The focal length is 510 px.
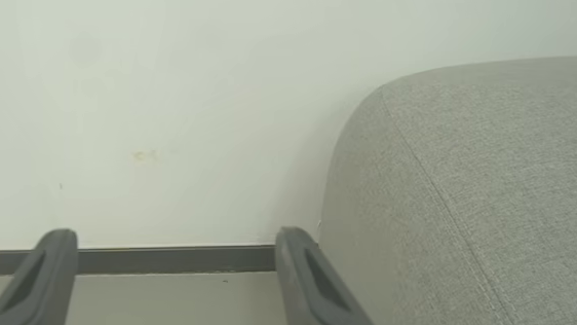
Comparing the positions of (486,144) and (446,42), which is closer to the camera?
(486,144)

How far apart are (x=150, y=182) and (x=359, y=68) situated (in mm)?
305

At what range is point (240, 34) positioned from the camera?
1.926 feet

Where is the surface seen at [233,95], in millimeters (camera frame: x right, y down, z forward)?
(-68, -82, 622)

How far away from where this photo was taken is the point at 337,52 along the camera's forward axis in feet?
1.995

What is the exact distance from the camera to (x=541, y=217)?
31.7 cm

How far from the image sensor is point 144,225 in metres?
0.710

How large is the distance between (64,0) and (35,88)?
0.118 m

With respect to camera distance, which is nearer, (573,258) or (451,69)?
(573,258)

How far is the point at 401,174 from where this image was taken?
41.2 cm

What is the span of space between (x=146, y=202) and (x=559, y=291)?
0.537m

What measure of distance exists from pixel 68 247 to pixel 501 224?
0.287 m

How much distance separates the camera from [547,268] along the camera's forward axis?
285 mm

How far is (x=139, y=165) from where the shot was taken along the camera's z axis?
65.8cm

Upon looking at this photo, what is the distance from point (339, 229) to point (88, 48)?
14.04 inches

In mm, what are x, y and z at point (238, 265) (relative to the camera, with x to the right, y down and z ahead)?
(-76, 158, 757)

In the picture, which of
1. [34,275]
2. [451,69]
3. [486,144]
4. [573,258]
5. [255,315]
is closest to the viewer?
[34,275]

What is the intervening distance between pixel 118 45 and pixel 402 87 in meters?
0.320

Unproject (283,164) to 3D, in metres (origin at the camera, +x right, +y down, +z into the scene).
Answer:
(-0.008, 0.002, 0.676)

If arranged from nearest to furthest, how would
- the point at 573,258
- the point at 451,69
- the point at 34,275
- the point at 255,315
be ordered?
the point at 34,275 < the point at 573,258 < the point at 451,69 < the point at 255,315

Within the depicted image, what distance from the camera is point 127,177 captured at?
0.667 metres

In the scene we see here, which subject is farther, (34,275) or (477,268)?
(477,268)

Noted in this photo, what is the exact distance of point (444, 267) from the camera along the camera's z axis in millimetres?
323
